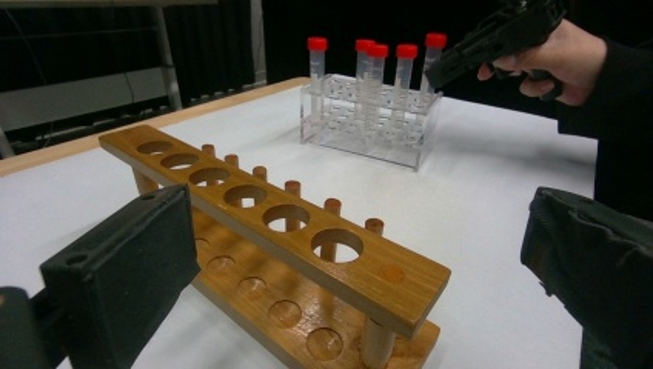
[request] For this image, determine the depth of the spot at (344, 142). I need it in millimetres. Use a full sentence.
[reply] The distance between the lens and the spot at (344, 142) is 416 millimeters.
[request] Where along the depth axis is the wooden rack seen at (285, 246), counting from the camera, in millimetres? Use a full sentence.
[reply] The wooden rack seen at (285, 246) has a depth from the camera of 142 millimeters.
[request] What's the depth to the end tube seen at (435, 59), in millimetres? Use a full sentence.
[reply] The end tube seen at (435, 59) sits 370 millimeters from the camera.
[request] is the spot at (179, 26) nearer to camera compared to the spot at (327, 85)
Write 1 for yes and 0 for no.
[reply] 0
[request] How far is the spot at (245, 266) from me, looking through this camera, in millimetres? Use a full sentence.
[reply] The distance between the camera and the spot at (245, 266) comes out to 227 millimeters.
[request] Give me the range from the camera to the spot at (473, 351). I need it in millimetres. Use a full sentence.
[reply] The estimated depth of the spot at (473, 351) from the camera is 196 millimeters.
